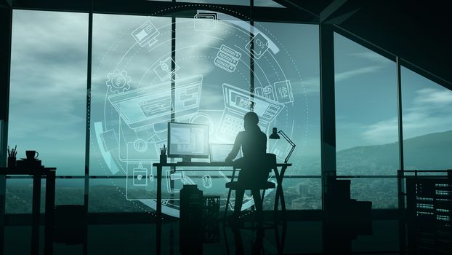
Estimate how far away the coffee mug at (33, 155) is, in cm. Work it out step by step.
Opposite edges: (25, 155), (38, 155)
Physical size ≈ 11.0 cm
Size in pixels = 38 - 25 = 13 px
Focal length ≈ 410 px
Depth = focal length * physical size / size in pixels = 410 * 11.0 / 13 = 346.9 cm
